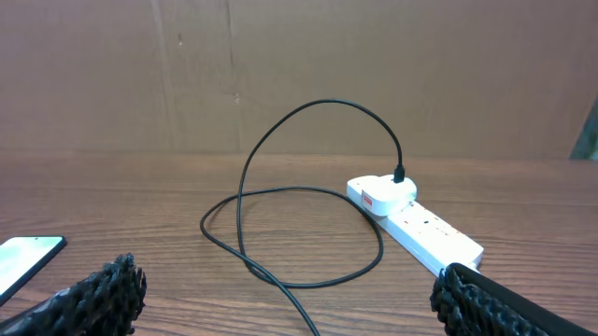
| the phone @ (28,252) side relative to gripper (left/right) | Left |
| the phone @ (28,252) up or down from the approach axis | Down |
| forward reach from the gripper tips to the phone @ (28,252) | 22 centimeters |
